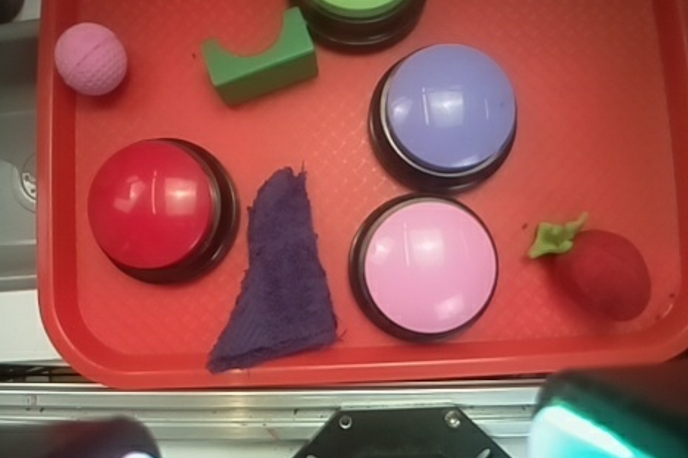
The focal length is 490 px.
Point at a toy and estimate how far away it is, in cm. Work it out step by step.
Pixel: (603, 273)
Endpoints: (553, 224), (643, 310)
Apparent size = sqrt((643 - 553)^2 + (310 - 224)^2) = 124 px
Physical size ≈ 6.9 cm
Distance = focal length * physical size / apparent size = 490 * 6.9 / 124 = 27.3 cm
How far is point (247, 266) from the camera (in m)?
0.293
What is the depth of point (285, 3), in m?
0.298
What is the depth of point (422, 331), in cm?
26.1
